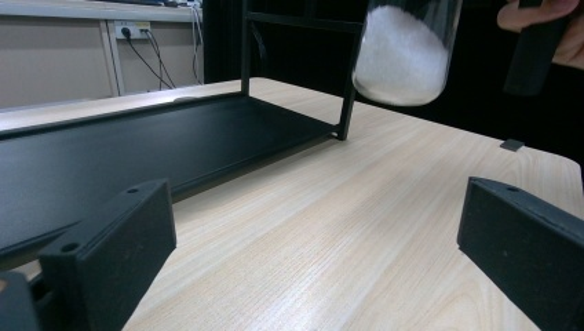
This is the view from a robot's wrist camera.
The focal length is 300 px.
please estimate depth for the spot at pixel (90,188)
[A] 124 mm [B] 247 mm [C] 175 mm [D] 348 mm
[B]
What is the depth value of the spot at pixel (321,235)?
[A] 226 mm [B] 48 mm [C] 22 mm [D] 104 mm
[A]
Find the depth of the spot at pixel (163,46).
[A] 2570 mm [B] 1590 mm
[B]
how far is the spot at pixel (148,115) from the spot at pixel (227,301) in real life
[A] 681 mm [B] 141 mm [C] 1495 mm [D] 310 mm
[D]
